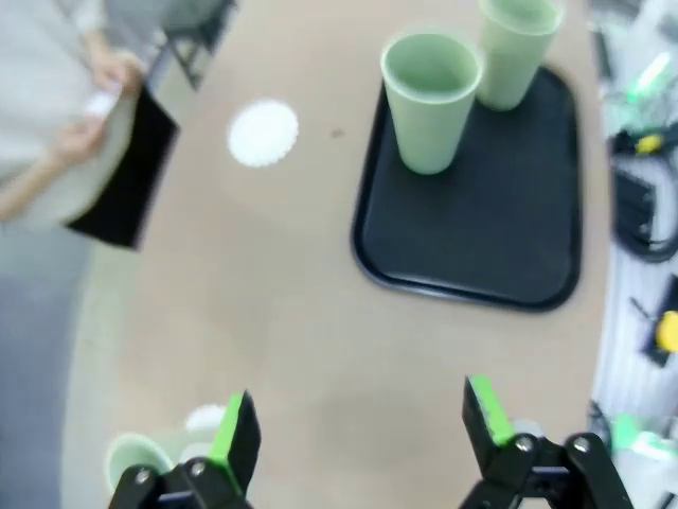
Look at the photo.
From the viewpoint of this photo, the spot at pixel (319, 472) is 39 cm away.
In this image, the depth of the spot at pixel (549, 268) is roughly 39 cm.
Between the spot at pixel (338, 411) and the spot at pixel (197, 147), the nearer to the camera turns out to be the spot at pixel (338, 411).
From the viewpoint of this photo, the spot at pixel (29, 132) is 41 cm away.
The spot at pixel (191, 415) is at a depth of 43 cm.
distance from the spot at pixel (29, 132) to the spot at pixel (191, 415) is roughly 46 cm
